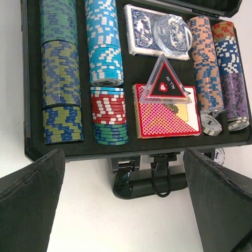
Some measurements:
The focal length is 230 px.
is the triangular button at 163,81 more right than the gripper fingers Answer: yes
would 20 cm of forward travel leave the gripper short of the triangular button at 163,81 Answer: no
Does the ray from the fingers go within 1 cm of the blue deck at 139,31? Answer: no
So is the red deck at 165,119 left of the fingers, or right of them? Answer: right
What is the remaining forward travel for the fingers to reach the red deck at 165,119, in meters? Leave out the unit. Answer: 0.102
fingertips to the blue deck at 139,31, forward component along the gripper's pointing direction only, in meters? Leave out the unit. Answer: 0.194
